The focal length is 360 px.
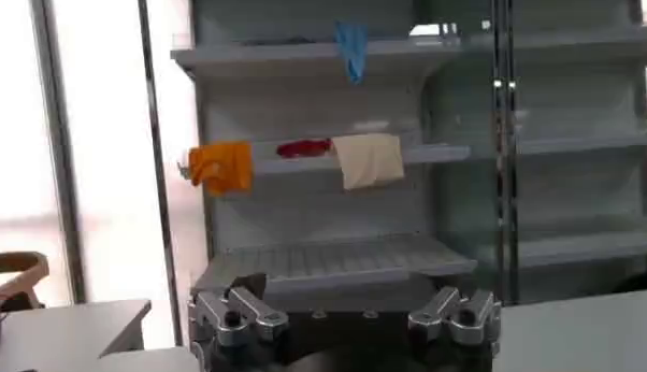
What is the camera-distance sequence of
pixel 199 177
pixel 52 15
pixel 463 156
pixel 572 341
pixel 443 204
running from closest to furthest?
pixel 572 341 → pixel 199 177 → pixel 463 156 → pixel 443 204 → pixel 52 15

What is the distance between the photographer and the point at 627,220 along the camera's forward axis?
145.6 centimetres

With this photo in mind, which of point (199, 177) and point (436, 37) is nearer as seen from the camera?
point (199, 177)

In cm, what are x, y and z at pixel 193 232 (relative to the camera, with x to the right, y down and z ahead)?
(-54.4, 19.6, 147.3)

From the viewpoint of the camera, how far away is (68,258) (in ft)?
5.238

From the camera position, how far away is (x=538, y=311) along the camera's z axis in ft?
2.105

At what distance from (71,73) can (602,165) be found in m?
2.300

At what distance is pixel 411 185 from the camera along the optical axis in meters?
1.475

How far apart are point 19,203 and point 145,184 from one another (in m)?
0.589

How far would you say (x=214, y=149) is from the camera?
40.38 inches

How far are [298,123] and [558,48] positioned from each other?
0.915 metres

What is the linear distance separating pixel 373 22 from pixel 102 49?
119.8cm

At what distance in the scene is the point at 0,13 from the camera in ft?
5.043

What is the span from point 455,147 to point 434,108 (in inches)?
12.41

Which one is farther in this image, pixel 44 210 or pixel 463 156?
pixel 44 210

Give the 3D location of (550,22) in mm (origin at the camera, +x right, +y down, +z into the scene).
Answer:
(674, -486, 1066)

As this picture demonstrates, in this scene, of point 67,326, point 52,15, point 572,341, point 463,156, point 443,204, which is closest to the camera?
point 572,341

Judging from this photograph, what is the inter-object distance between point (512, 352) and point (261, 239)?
3.429ft

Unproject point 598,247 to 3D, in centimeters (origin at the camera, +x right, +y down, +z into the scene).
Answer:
(90.8, 20.5, 117.7)

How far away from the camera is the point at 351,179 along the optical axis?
41.78 inches

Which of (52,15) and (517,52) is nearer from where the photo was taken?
(517,52)

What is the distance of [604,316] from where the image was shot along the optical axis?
0.606m

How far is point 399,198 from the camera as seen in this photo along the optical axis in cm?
147.3
